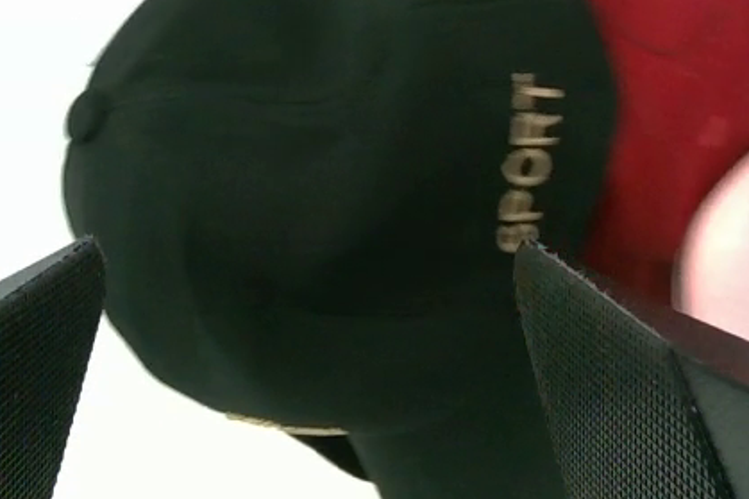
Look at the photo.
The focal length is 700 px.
Which way would a fan aimed from the black cap at (345,165) at the red hat at (739,2) push the air, left or right as seen by the camera?
right

In the image, which direction should the black cap at (345,165) be nudged to increase its distance from the red hat at (739,2), left or right?
left

